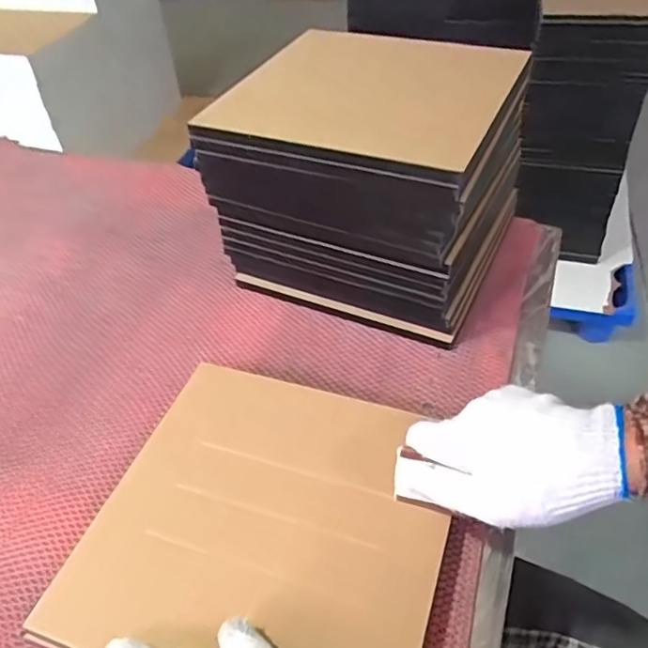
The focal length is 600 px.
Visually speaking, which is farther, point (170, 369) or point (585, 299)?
point (585, 299)

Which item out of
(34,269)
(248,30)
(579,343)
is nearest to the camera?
(34,269)

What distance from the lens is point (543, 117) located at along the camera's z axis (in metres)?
1.21

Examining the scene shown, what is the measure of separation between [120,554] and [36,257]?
422 mm

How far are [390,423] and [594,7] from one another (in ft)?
3.85

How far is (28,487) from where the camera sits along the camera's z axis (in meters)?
0.49

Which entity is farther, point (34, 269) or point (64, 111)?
point (64, 111)

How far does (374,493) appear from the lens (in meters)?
0.44

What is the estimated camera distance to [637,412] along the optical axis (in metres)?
0.36

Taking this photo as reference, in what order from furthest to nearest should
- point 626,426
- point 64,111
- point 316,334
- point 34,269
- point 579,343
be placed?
point 64,111 → point 579,343 → point 34,269 → point 316,334 → point 626,426

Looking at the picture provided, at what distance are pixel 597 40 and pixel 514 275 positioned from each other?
702mm

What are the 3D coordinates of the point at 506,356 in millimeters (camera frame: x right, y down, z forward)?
(168, 30, 550)

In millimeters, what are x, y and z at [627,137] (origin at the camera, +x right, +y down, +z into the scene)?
(628, -385, 1236)

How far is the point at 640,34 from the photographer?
105.1cm

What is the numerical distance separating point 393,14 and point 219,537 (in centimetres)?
127.6

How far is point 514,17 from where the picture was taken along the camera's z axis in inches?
49.68

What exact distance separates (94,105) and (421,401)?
153.5 centimetres

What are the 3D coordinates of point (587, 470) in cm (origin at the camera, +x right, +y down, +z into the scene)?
(15.6, 8.7, 35.5)

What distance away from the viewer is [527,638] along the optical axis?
0.51 meters

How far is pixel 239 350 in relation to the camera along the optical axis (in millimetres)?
593

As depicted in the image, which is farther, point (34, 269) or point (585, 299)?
point (585, 299)

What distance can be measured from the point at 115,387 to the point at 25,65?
1.29 metres

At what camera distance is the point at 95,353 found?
593 mm
